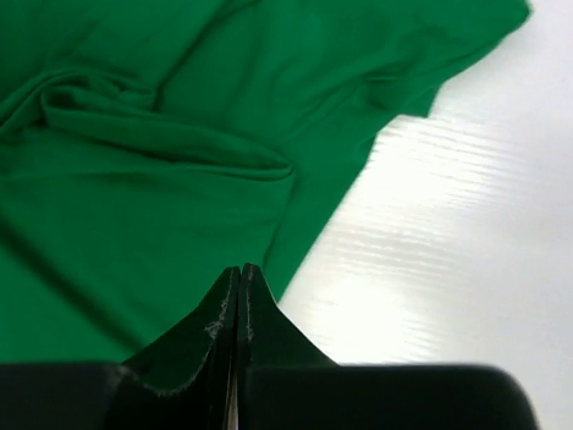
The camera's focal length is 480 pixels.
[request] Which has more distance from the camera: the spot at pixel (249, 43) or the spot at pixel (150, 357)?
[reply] The spot at pixel (249, 43).
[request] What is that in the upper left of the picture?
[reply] It's a piece of green fabric with folds and wrinkles in it.
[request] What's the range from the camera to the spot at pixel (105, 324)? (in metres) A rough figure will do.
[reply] Roughly 0.25 m.
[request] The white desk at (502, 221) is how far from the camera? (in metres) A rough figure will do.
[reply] Roughly 0.26 m.
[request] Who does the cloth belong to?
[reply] I can't tell from the photo who owns the cloth.
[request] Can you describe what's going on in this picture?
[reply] A wrinkled piece of green fabric lies on a smooth white surface, covering much of the left and top of the view. Dark gripper fingers reach in from the bottom edge, and light reflects off the bare surface on the right.
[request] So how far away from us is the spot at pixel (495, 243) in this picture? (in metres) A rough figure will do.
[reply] Roughly 0.27 m.
